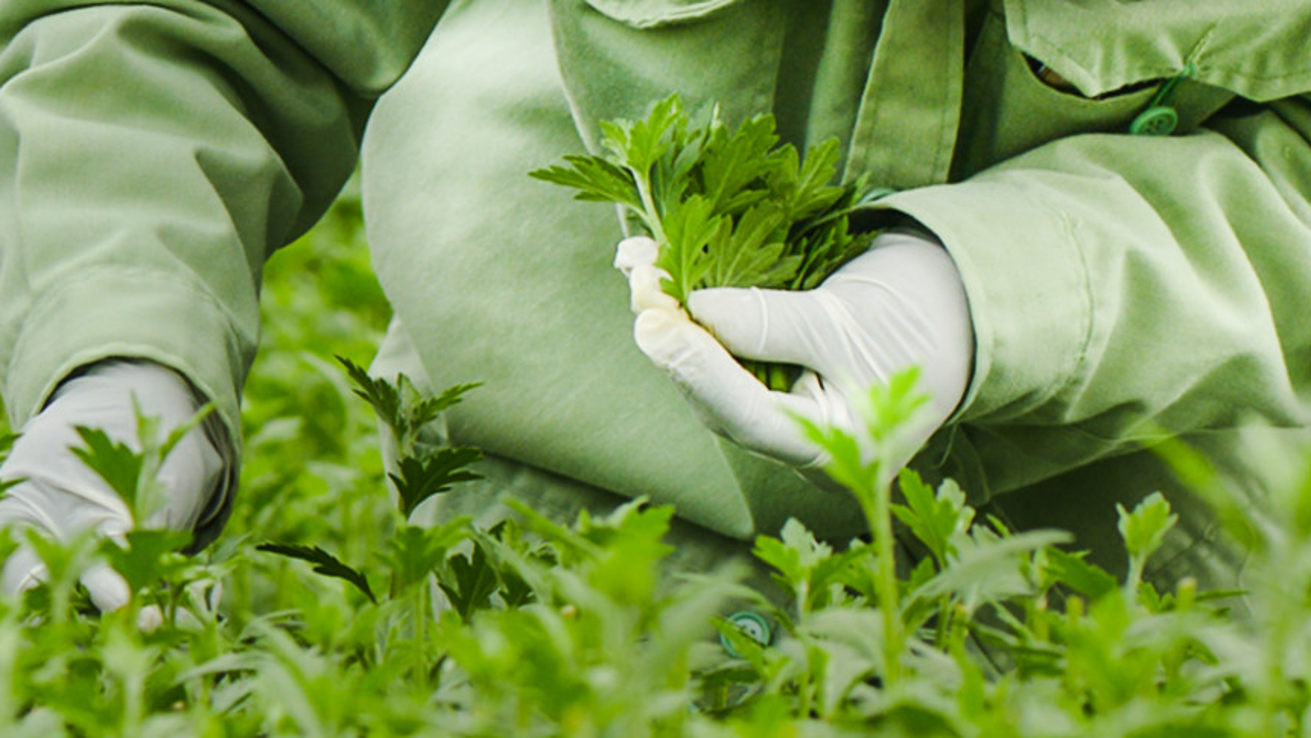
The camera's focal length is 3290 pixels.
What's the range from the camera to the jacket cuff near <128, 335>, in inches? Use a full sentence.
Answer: The camera sees the jacket cuff near <128, 335> at a depth of 57.9 in.
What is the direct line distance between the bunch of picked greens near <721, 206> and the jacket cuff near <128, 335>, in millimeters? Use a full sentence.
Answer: Measured in 3D, the distance from the bunch of picked greens near <721, 206> to the jacket cuff near <128, 335> is 286 mm.
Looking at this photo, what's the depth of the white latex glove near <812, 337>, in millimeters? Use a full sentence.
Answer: The camera is separated from the white latex glove near <812, 337> by 1340 mm.
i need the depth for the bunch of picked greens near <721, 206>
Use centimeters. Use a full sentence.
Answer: Seen from the camera, the bunch of picked greens near <721, 206> lies at a depth of 133.5 cm.
